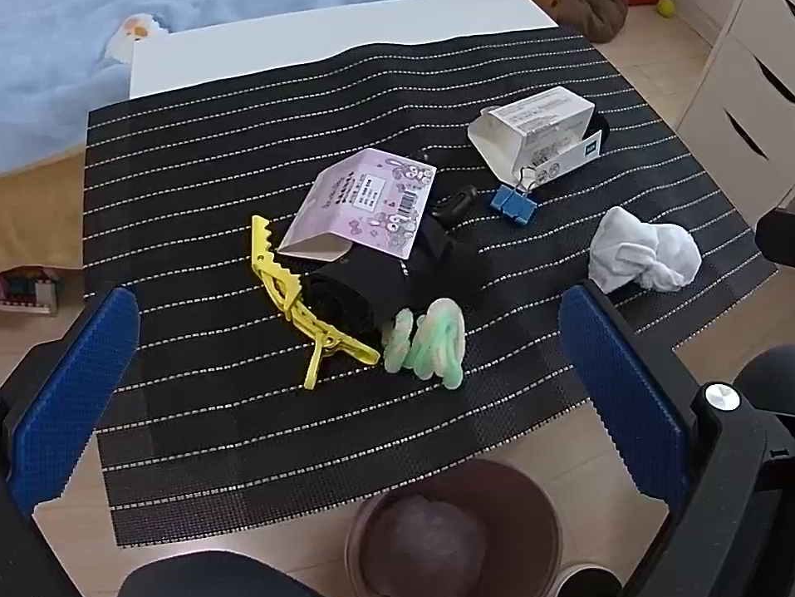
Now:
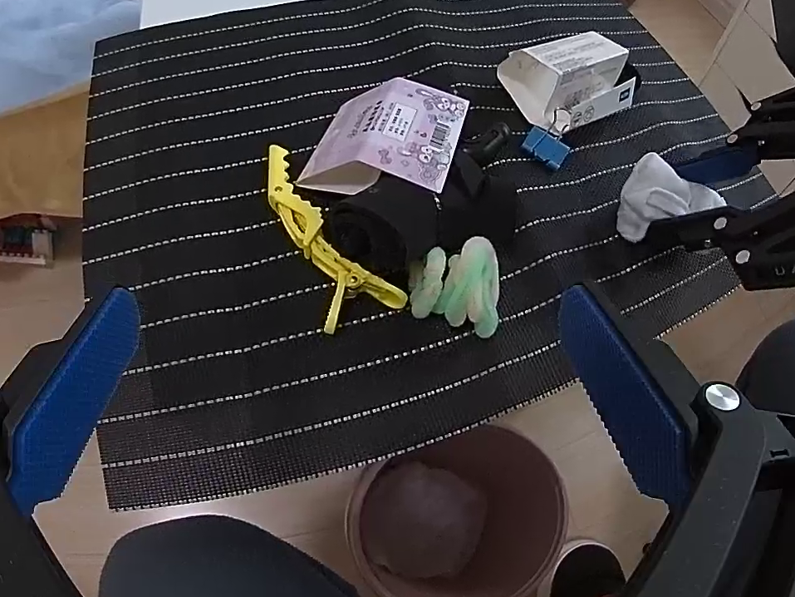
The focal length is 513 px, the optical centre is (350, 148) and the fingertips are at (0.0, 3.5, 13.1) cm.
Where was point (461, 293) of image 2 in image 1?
[427, 351]
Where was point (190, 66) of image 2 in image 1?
[179, 137]
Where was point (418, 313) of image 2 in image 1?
[390, 368]
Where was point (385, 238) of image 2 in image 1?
[354, 305]
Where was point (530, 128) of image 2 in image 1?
[499, 185]
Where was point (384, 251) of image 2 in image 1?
[354, 316]
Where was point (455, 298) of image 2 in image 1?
[422, 355]
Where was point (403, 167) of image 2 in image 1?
[372, 237]
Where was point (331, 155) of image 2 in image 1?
[307, 226]
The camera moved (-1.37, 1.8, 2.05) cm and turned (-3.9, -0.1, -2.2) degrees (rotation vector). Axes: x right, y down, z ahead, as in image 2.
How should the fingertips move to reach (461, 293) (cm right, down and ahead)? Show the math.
Match in image 1: (427, 351)
Lens distortion: small
Corrected for the turn = (427, 351) rotated by (3.9, 0.1, 2.2) degrees = (419, 314)
Shift in x = 419 − 461 = -42 px
Pixels from centre = 419 − 350 = 69 px
Depth = (focal length × move right − pixels from centre × move ahead) ÷ shift = (513 × (-1.37) − 69 × 2.05) ÷ (-42) = (-702.81 − 141.45) ÷ (-42) = -844.26 ÷ (-42) = 20.1 cm
Right of the camera ≈ 4.6 cm
Down from the camera ≈ 5.9 cm
Offset = (right, down, depth) − fingertips = (4.6, 5.9, 20.1) − (0.0, 3.5, 13.1) = (4.6, 2.4, 7.0) cm
Between the fingers? no
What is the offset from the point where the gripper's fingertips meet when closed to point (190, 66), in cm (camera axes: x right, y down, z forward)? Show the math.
Match in image 1: (179, 137)
Lens distortion: too large to triangulate
Depth by eye ≈ 31.8 cm
Right of the camera ≈ -10.3 cm
Down from the camera ≈ -5.3 cm
Offset = (right, down, depth) − fingertips = (-10.3, -5.3, 31.8) − (0.0, 3.5, 13.1) = (-10.3, -8.8, 18.7) cm
Between the fingers? no
